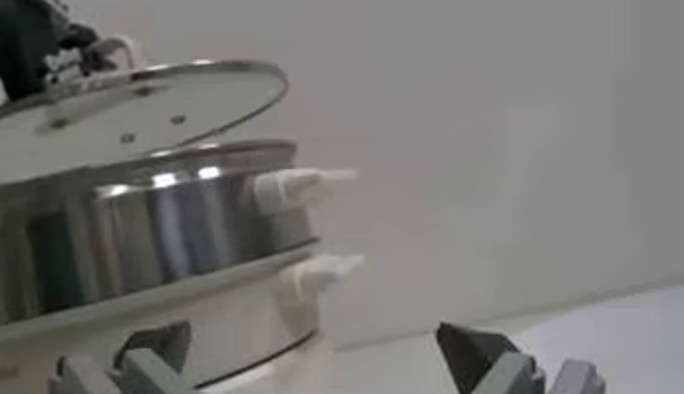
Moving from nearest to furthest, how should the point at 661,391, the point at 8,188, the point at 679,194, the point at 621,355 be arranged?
the point at 8,188 < the point at 661,391 < the point at 621,355 < the point at 679,194

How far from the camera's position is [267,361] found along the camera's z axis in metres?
0.428

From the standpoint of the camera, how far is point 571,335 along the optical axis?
0.611m

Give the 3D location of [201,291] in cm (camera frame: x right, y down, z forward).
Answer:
(-8.5, 5.6, 38.6)

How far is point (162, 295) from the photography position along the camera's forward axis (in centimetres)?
36.5

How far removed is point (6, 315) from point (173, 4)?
55.4cm

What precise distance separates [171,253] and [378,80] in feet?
1.520

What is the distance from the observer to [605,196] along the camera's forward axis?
754 mm

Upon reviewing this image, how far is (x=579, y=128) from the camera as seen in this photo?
0.754 meters

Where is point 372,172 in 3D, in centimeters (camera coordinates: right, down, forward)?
(3.5, -3.0, 78.3)

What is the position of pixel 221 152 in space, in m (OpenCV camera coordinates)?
(-0.076, -0.028, 0.405)

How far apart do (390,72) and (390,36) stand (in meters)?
0.042

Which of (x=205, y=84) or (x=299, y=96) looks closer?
(x=205, y=84)

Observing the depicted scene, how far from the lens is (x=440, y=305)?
2.555 ft

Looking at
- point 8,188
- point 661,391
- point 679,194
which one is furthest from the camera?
point 679,194

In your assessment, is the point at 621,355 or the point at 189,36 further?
the point at 189,36

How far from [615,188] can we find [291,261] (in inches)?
18.06

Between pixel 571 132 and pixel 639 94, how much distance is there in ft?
0.267

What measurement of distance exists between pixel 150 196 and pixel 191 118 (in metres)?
0.162

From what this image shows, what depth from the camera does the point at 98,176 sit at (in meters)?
0.361

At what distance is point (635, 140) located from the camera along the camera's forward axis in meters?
0.747

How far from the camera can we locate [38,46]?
16.46 inches

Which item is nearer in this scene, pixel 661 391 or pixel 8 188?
pixel 8 188
